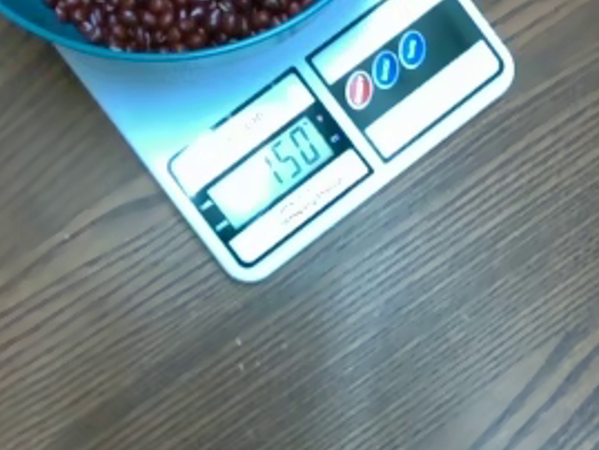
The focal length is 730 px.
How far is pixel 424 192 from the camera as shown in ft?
1.049

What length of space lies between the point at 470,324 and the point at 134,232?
15.0cm

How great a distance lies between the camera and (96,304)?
12.20 inches

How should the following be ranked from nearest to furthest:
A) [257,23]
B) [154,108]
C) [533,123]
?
1. [257,23]
2. [154,108]
3. [533,123]

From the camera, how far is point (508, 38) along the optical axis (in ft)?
1.075

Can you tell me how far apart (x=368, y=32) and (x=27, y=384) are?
0.682 ft

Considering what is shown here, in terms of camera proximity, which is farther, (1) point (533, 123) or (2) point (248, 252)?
(1) point (533, 123)

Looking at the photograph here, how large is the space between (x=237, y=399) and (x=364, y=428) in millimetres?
55

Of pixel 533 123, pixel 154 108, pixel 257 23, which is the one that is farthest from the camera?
pixel 533 123

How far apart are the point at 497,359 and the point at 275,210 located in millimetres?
115

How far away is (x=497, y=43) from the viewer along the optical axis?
310 millimetres

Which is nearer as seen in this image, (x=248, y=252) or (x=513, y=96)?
(x=248, y=252)

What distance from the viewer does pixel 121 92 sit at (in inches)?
11.61

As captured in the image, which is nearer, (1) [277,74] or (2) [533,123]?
(1) [277,74]

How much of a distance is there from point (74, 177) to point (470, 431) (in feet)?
0.665

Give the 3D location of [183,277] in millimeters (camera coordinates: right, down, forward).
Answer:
(-50, 22, 312)

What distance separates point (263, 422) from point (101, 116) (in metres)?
0.151

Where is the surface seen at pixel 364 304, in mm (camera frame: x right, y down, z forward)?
(27, 34, 314)

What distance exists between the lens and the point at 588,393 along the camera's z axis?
1.032 ft

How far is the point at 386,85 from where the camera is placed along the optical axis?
1.000 ft

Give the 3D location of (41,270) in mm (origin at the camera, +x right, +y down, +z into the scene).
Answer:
(-112, 20, 310)

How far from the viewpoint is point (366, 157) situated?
0.998 ft

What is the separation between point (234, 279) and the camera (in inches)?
12.32
